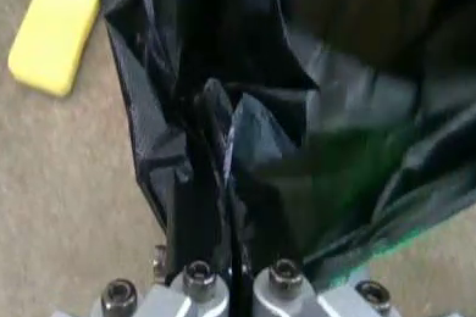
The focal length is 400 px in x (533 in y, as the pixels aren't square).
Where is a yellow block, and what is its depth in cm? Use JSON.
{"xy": [46, 48], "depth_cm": 47.8}
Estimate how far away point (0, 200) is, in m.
0.452
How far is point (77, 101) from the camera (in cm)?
49.0
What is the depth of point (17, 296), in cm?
42.4
